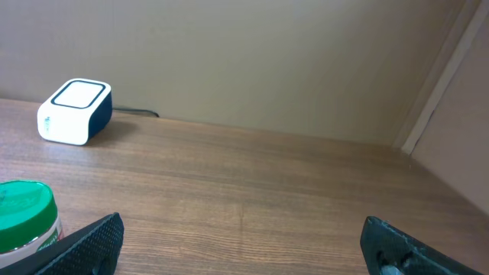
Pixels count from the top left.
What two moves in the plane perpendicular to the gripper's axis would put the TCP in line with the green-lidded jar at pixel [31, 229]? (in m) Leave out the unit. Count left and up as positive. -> (+0.175, -0.084)
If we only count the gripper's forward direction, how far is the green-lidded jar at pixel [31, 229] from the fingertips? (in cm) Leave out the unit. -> 8.0
